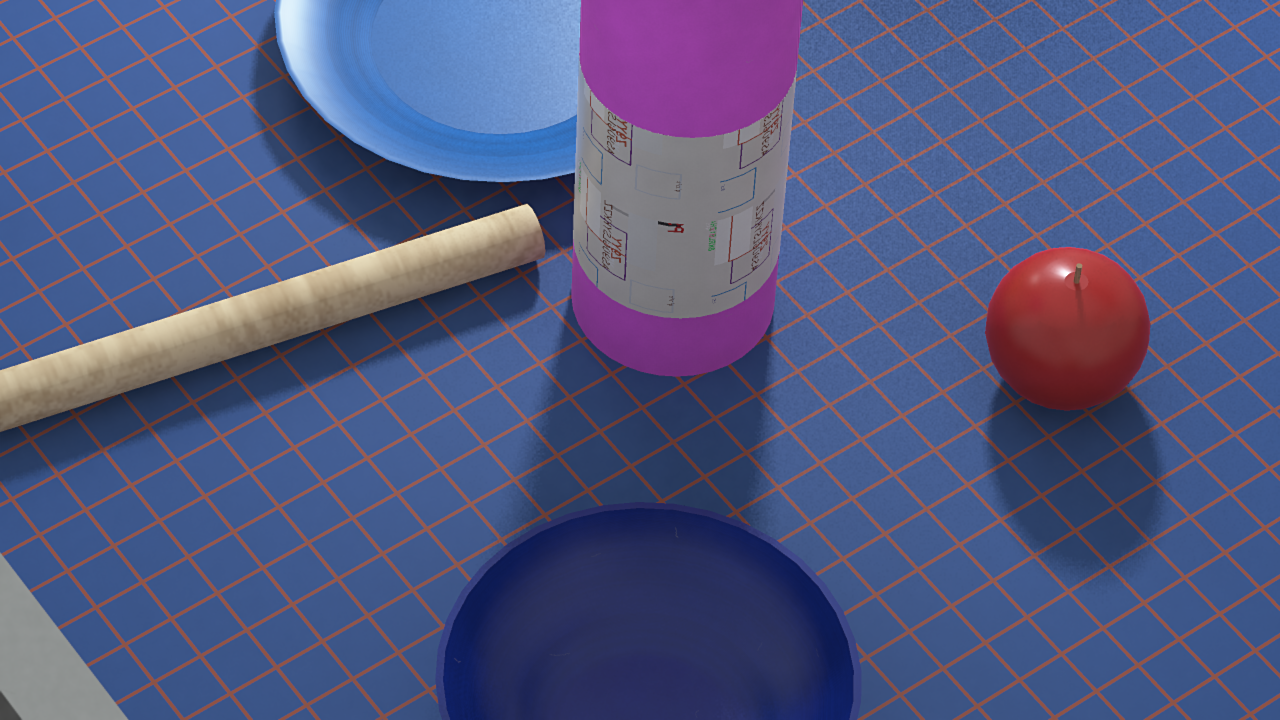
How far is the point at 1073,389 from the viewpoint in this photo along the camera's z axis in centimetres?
172.0

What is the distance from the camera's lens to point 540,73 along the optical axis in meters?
1.858

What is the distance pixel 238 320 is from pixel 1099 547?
1.222 ft

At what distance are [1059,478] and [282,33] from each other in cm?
40.3

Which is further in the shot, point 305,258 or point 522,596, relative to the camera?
point 305,258

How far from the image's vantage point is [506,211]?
178.3 centimetres

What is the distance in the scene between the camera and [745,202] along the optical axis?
168.2 cm

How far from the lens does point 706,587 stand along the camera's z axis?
1.674m

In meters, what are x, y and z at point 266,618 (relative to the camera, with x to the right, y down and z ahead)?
(-0.152, 0.105, 1.678)

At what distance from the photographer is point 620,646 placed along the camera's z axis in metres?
1.670

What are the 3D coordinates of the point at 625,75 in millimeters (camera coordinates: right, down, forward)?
(-6, -112, 1622)

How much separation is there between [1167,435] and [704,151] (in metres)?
0.251

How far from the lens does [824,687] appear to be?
64.47 inches

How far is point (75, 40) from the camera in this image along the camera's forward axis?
186.7 cm

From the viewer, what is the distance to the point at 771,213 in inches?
67.21

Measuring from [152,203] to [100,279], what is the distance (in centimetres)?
4.7

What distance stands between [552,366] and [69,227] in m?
0.223

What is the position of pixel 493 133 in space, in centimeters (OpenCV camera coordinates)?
(-6.5, -10.1, 183.6)

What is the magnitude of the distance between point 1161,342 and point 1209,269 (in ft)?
0.157

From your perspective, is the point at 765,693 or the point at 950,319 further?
the point at 950,319
